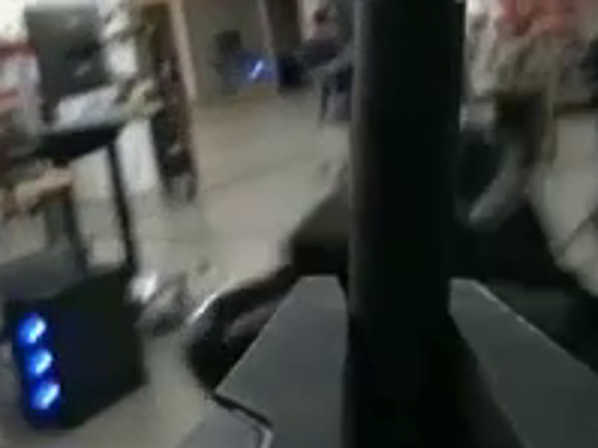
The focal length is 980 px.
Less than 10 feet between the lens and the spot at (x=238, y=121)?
No.
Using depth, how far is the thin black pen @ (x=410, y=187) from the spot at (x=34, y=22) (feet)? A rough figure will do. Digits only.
15
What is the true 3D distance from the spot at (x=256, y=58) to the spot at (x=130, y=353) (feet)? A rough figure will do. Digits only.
8
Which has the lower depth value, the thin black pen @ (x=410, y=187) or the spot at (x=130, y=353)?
thin black pen @ (x=410, y=187)
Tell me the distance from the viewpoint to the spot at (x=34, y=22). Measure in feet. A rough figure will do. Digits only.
14
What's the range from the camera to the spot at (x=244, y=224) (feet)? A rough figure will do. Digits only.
18
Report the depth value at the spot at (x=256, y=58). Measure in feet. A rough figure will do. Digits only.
19
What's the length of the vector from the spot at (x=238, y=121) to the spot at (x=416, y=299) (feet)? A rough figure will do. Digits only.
19
